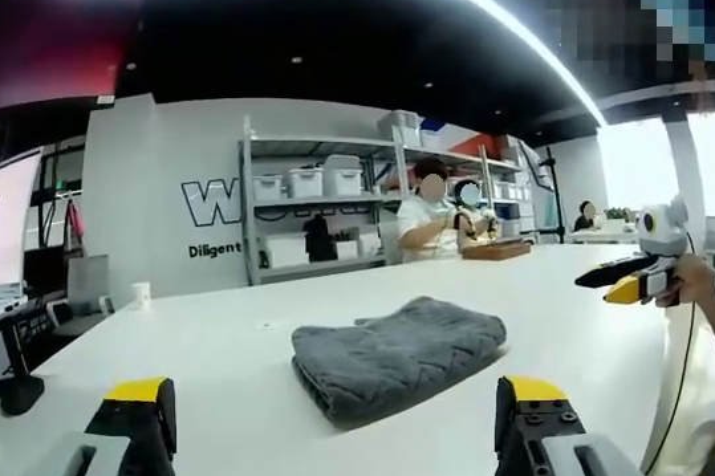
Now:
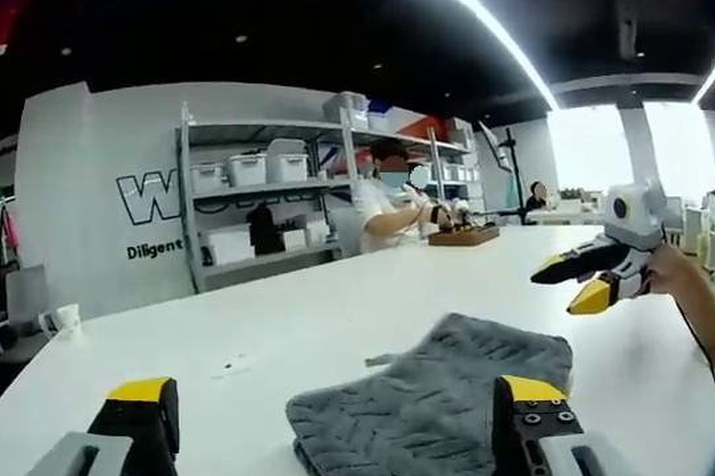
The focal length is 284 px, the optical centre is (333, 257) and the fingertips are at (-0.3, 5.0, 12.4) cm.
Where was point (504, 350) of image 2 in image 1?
[448, 320]
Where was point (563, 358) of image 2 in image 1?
[488, 329]
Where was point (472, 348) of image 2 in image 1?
[428, 317]
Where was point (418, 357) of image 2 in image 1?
[389, 319]
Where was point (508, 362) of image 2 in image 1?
[449, 328]
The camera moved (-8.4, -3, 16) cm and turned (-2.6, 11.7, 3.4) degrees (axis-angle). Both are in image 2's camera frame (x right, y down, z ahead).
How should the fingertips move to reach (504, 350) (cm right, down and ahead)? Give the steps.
Match in image 1: (448, 320)
Lens distortion: too large to triangulate
Estimated depth ~ 23.4 cm
Right of the camera ~ 17.0 cm
Down from the camera ~ 9.3 cm
From the fingertips = (right, down, depth) - fingertips = (17.0, 9.3, 23.4) - (-0.3, 5.0, 12.4) = (17.3, 4.3, 11.0) cm
Between the fingers? no
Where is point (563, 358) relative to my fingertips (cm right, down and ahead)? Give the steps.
Match in image 1: (488, 329)
Lens distortion: too large to triangulate
Estimated depth ~ 19.2 cm
Right of the camera ~ 22.0 cm
Down from the camera ~ 9.7 cm
From the fingertips = (right, down, depth) - fingertips = (22.0, 9.7, 19.2) - (-0.3, 5.0, 12.4) = (22.3, 4.7, 6.8) cm
Between the fingers? no
